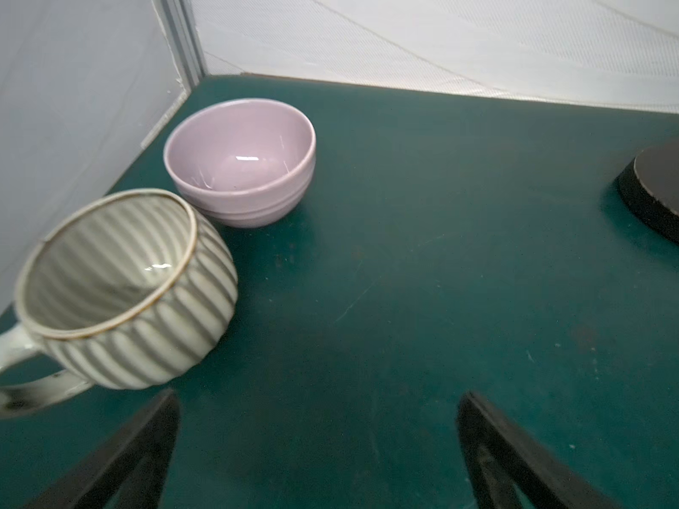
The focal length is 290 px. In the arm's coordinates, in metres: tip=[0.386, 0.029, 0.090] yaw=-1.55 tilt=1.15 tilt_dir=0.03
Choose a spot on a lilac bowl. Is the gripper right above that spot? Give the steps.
Lilac bowl: at (242, 164)
Where the gripper would land: (323, 443)
Offset right in the picture ≈ -0.074 m
Offset up in the picture ≈ 0.205 m
Picture right, in the arm's axes = (cos(yaw), sin(yaw)) = (cos(-1.55), sin(-1.55)) = (0.021, -1.000)
Picture up, in the arm's axes = (-sin(yaw), cos(yaw)) = (1.000, 0.021)
Move = offset right × picture right + offset up × picture up = -0.074 × (0.021, -1.000) + 0.205 × (1.000, 0.021) = (0.203, 0.078) m
Target = tip + move = (0.386, 0.029) + (0.203, 0.078) = (0.589, 0.107) m
Distance to move = √(0.203² + 0.078²) = 0.217 m
Lined up (within 0.02 m)? 0.217 ≥ 0.02, so no
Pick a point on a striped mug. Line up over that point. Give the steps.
Striped mug: at (126, 292)
Where the gripper would land: (323, 443)
Offset right in the picture ≈ -0.127 m
Offset up in the picture ≈ 0.075 m
Picture right, in the arm's axes = (cos(yaw), sin(yaw)) = (cos(-1.55), sin(-1.55)) = (0.021, -1.000)
Picture up, in the arm's axes = (-sin(yaw), cos(yaw)) = (1.000, 0.021)
Move = offset right × picture right + offset up × picture up = -0.127 × (0.021, -1.000) + 0.075 × (1.000, 0.021) = (0.072, 0.129) m
Target = tip + move = (0.386, 0.029) + (0.072, 0.129) = (0.458, 0.158) m
Distance to move = √(0.072² + 0.129²) = 0.148 m
Already lined up (within 0.02 m)? 0.148 ≥ 0.02, so no
